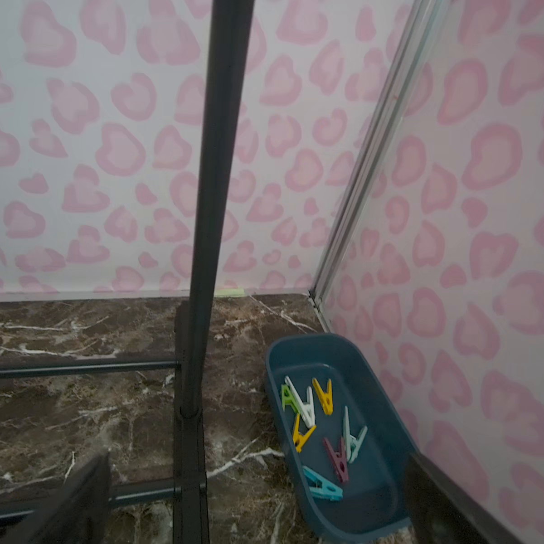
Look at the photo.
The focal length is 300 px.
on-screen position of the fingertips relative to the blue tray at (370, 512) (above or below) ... Above
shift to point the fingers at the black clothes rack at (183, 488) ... 82 mm to the left, 255 mm down
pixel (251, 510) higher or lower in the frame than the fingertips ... Lower
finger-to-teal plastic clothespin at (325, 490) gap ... 354 mm
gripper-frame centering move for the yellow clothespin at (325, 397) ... 103 mm to the right, 284 mm down
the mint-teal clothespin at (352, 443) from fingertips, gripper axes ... 132 mm to the right, 302 mm down, 222 mm forward
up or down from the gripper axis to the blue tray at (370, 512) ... Down
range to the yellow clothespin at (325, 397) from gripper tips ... 412 mm
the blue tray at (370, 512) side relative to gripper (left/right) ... Right
